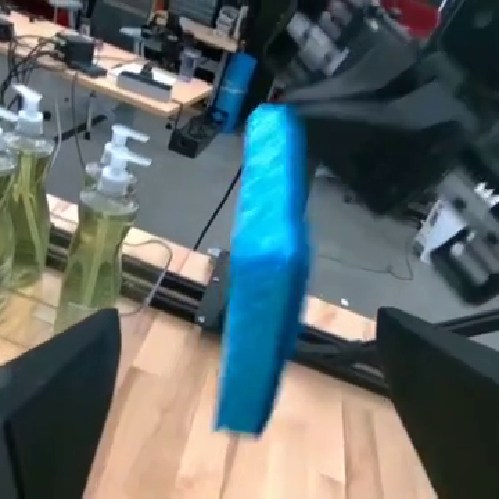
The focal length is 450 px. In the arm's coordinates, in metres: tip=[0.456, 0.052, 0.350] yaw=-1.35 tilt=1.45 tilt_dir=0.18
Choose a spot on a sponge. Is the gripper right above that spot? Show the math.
Sponge: pixel (261, 264)
Spot straight below the gripper: (253, 331)
Error right in the image ≈ -0.006 m
Error up in the image ≈ -0.005 m, after correcting for the viewing angle (in raw pixels, the point is above the landing spot)
Image right, in the arm's axes = (cos(yaw), sin(yaw)) = (cos(-1.35), sin(-1.35)) = (0.219, -0.976)
Image up, in the arm's axes = (-sin(yaw), cos(yaw)) = (0.976, 0.219)
Move = error right × image right + error up × image up = -0.006 × (0.219, -0.976) + (-0.005) × (0.976, 0.219) = (-0.006, 0.005) m
Goal = tip + move = (0.456, 0.052) + (-0.006, 0.005) = (0.450, 0.057) m
Distance to move = √((-0.006)² + 0.005²) = 0.008 m
Lined up (within 0.02 m)? 0.008 < 0.02, so yes
